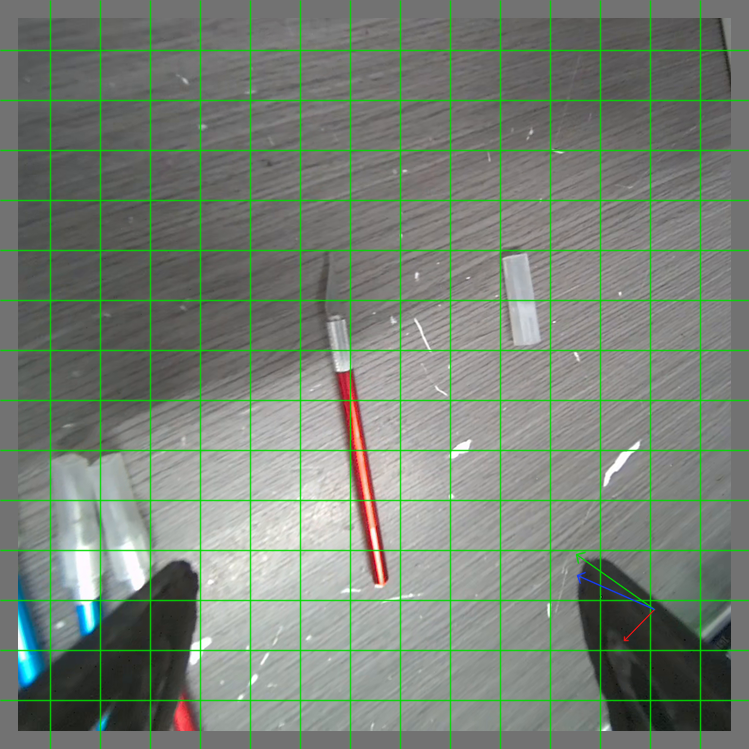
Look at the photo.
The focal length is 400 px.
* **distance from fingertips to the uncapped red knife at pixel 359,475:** 0.078 m
